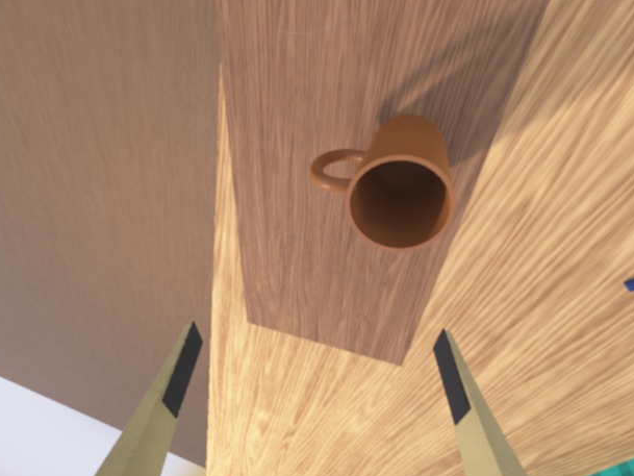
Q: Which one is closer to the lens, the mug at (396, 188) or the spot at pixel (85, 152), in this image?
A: the mug at (396, 188)
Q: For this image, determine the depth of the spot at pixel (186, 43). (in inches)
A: 39.7 in
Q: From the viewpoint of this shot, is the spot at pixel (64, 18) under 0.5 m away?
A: no
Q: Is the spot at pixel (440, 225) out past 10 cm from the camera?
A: yes
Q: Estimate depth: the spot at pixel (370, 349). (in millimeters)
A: 431 mm
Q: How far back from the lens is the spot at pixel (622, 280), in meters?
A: 0.278 m
